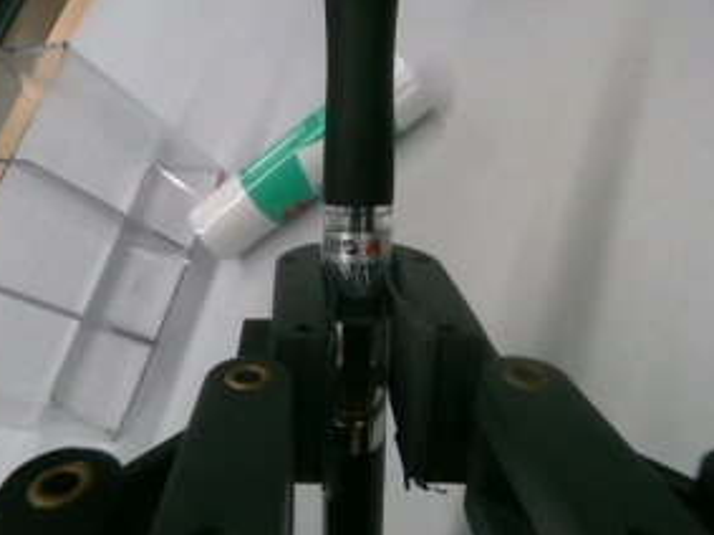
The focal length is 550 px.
Q: Depth to the point at column 11, row 61, please. Reply in plain English.
A: The point at column 11, row 61 has a depth from the camera of 19.4 centimetres.
Q: Work out how far the point at column 114, row 296 is from the camera's viewpoint. Reply in plain English.
A: Looking through the camera, the point at column 114, row 296 is about 20.3 centimetres away.
Q: Can you tell how far the point at column 654, row 329 is from the camera? Reply in plain English.
A: Along the camera's viewing axis, the point at column 654, row 329 is 14.6 centimetres out.
Q: need distance the point at column 639, row 79 to the point at column 654, row 329
Reply in plain English.
A: Straight-line distance, the point at column 639, row 79 to the point at column 654, row 329: 7.7 centimetres.
Q: Which is the more distant of the point at column 193, row 147 and the point at column 349, row 230? Reply in plain English.
A: Between the point at column 193, row 147 and the point at column 349, row 230, the object deeper in the scene is the point at column 193, row 147.
